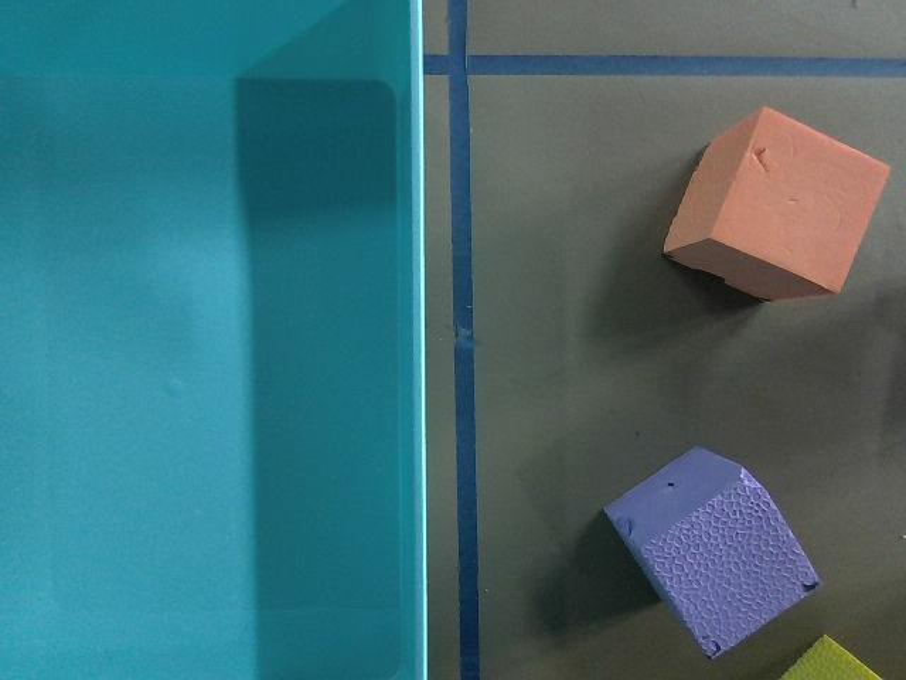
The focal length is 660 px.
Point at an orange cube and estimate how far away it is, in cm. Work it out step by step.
Location: (772, 218)
Edges: (696, 172), (858, 246)
Size in the image = √((858 − 696)² + (246 − 172)²) = 178 px
Actual size ≈ 8.1 cm
Distance = focal length × actual size / size in the image = 660 × 8.1 / 178 = 30.0 cm
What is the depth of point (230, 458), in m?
0.326
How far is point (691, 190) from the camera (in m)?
0.328
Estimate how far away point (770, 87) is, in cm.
33.7
